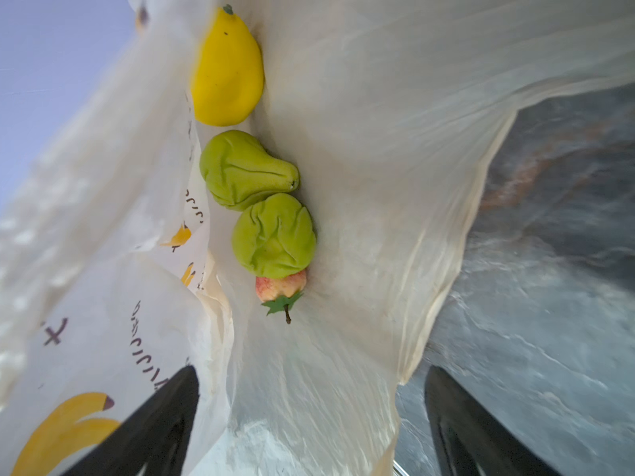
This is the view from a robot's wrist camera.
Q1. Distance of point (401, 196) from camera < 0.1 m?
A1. No

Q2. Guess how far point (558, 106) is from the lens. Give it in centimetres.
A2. 9.1 cm

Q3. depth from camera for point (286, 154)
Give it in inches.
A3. 8.7 in

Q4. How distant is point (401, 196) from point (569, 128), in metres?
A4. 0.072 m

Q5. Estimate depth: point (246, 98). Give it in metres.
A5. 0.204 m

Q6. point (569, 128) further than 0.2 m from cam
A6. No

